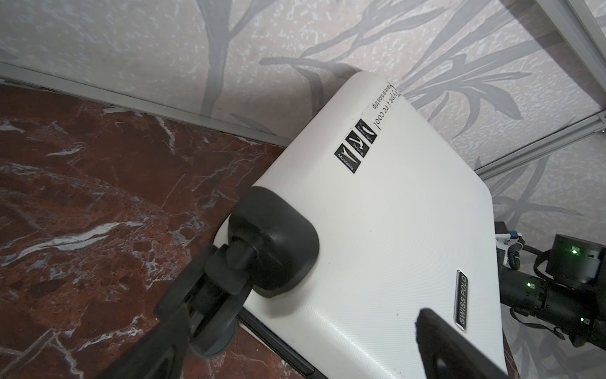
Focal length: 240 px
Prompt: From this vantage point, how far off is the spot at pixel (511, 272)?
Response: About 386 millimetres.

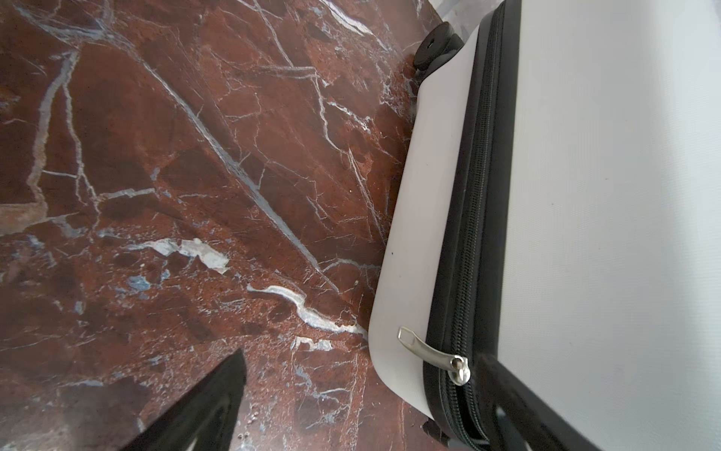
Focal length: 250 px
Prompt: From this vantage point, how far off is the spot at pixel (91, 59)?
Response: About 156 millimetres.

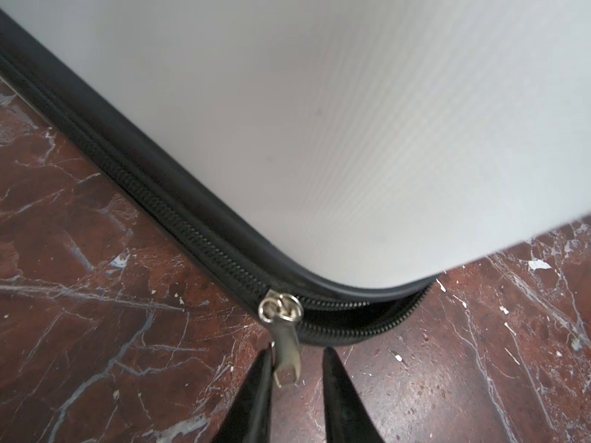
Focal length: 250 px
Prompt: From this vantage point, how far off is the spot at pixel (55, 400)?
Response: About 149 millimetres.

